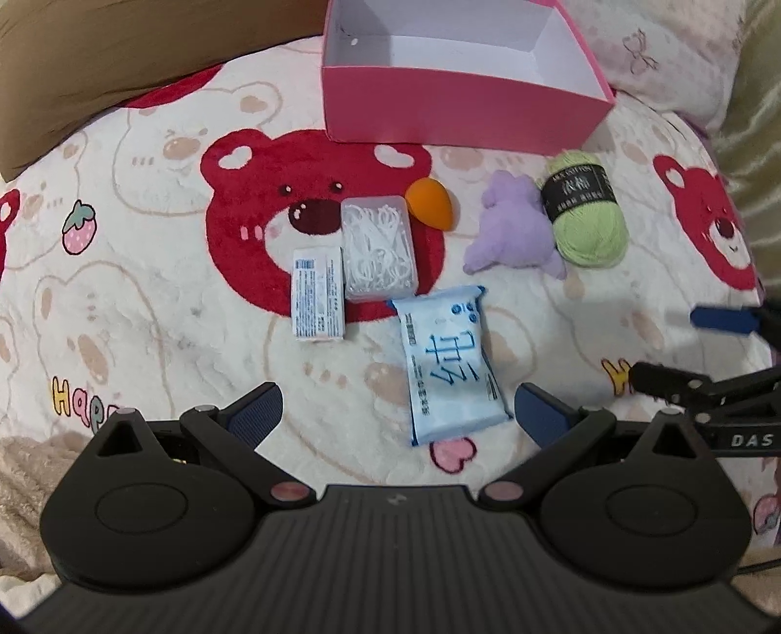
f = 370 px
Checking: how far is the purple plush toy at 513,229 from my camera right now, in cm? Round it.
Approx. 30 centimeters
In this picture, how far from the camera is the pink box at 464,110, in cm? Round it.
Approx. 29 centimeters
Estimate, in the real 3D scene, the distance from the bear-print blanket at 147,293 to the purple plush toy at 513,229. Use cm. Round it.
Approx. 34 centimeters
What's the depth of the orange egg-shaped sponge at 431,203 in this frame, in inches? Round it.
Approx. 12 inches
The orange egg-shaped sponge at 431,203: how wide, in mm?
Approx. 38 millimeters
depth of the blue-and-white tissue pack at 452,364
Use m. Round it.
Approx. 0.28 meters
